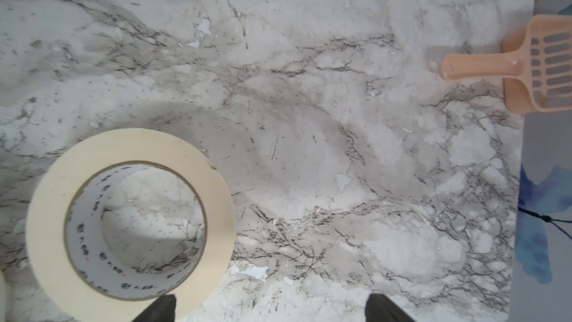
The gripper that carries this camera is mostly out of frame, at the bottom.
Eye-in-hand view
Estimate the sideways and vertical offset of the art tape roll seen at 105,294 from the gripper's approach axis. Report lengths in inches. Go 3.7 in left and 0.8 in down.
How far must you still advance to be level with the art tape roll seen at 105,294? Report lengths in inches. 0.9 in from the fingertips.
